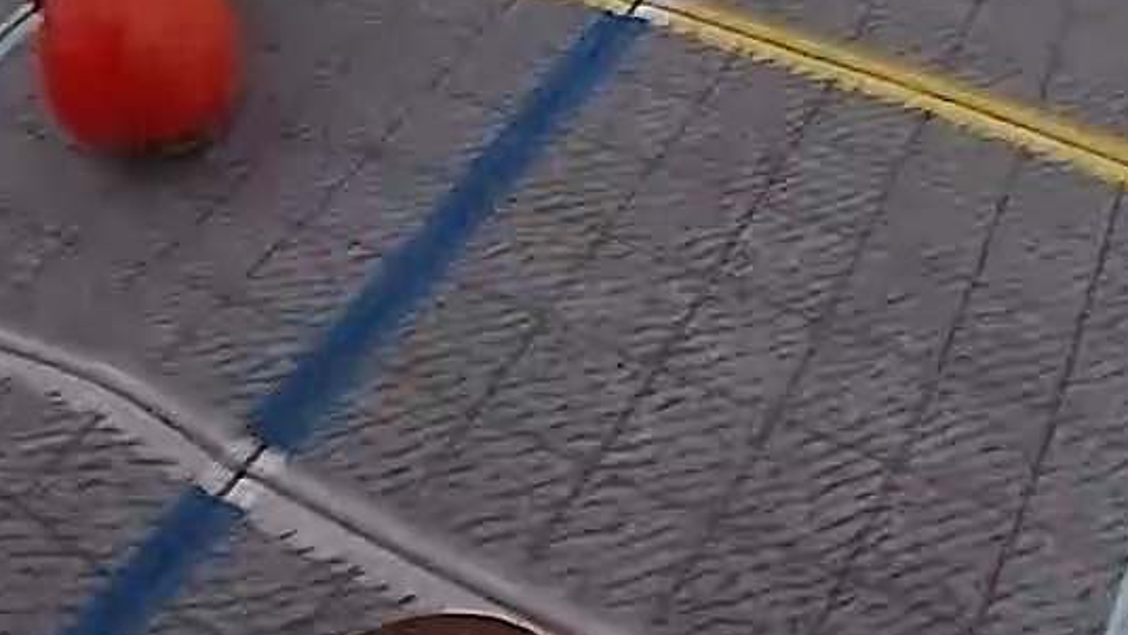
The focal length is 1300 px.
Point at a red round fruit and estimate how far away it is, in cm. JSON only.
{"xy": [140, 24], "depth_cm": 18.0}
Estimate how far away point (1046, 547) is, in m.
0.136
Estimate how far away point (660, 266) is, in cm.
17.1
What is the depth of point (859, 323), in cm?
16.1
